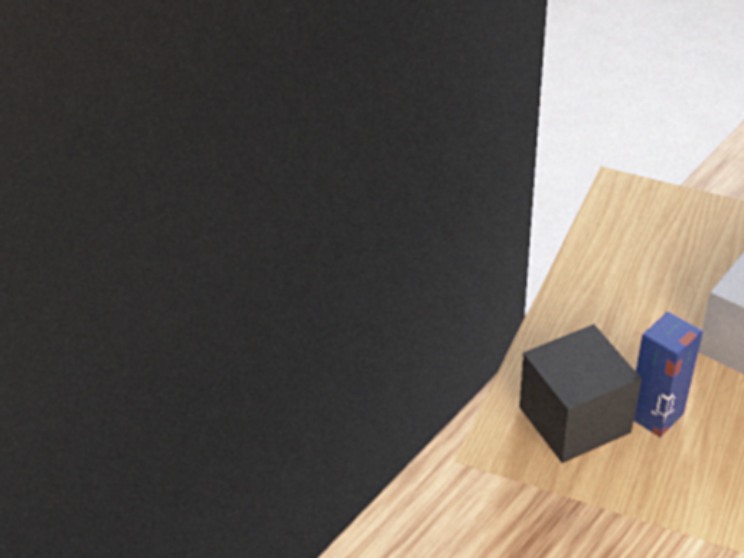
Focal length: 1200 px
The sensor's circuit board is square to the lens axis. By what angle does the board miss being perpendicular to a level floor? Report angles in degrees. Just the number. 43
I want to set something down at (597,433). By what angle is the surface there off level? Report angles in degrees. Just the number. 90
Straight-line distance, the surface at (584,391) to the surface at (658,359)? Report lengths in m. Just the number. 0.049
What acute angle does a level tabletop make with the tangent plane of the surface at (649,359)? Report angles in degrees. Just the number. 90
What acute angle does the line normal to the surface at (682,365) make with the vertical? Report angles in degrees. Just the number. 89
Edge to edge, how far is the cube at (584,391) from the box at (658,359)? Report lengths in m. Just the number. 0.005
